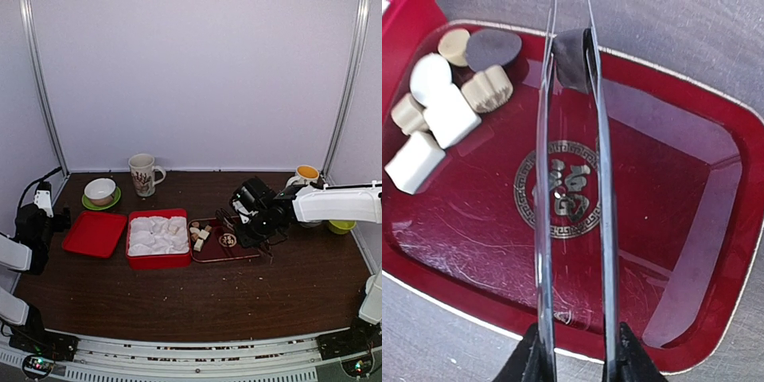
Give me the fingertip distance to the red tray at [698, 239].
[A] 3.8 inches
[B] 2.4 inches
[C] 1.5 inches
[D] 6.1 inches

A

